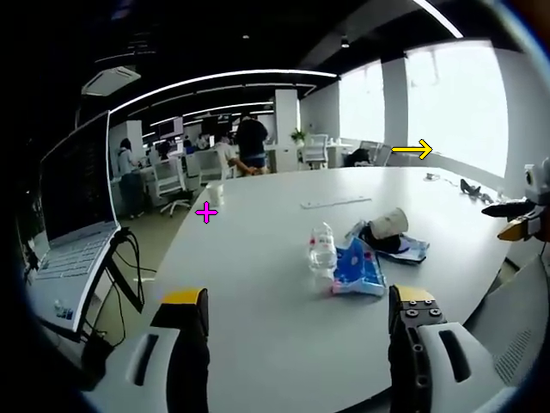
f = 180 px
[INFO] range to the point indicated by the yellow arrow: 2037 mm
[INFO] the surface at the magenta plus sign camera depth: 652 mm
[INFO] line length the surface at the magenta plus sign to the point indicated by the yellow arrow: 2898 mm
